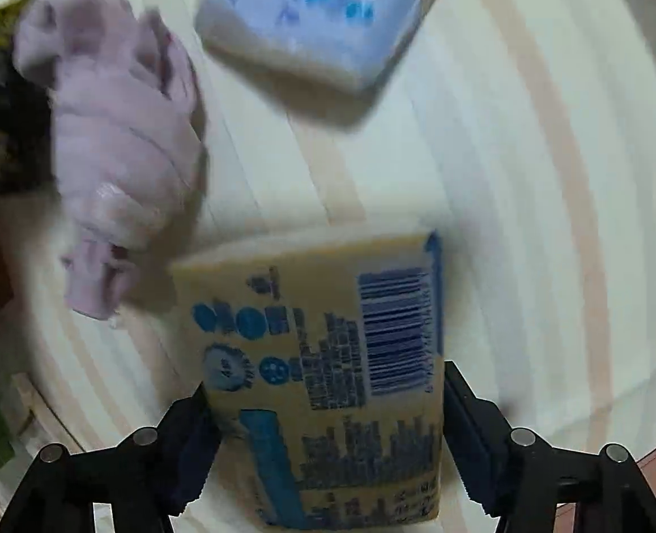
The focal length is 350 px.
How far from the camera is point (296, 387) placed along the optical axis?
0.079 metres

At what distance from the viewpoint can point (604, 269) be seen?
118 mm

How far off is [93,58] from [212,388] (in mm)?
99

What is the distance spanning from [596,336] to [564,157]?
3.25 inches

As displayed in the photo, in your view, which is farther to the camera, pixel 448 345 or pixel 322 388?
pixel 448 345

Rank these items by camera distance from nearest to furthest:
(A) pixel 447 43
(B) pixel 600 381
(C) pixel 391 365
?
1. (C) pixel 391 365
2. (A) pixel 447 43
3. (B) pixel 600 381

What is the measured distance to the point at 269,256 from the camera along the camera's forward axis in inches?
2.91

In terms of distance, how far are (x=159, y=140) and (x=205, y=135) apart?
3.8 cm

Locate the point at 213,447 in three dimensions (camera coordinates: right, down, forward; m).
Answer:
(-0.033, 0.051, 0.086)

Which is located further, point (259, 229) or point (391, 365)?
point (259, 229)

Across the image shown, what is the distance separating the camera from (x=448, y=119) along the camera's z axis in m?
0.114

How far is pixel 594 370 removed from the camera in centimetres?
12.7

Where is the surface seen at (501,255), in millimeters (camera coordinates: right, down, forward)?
(66, -4, 122)

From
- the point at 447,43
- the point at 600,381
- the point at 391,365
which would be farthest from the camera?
the point at 600,381

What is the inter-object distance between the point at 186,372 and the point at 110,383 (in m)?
0.054

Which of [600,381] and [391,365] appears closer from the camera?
[391,365]

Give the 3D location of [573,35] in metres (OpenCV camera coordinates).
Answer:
(0.107, -0.103, 0.099)

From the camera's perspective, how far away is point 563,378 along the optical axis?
12.9 cm

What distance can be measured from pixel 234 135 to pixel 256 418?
99 mm

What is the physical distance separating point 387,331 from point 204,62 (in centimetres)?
12.4

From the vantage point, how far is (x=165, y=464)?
6.3 centimetres

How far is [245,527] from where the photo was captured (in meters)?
0.166

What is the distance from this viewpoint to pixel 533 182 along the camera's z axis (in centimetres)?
11.5
